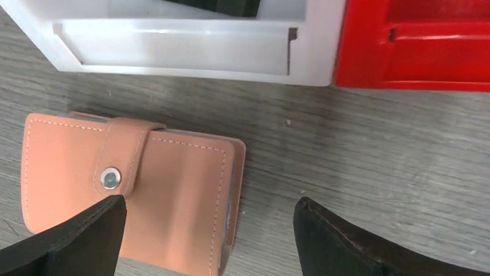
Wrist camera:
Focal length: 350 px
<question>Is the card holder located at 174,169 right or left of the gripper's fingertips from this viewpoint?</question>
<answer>left</answer>
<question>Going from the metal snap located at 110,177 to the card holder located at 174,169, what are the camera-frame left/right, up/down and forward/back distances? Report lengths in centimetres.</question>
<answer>right by 3, up by 0, back by 0</answer>
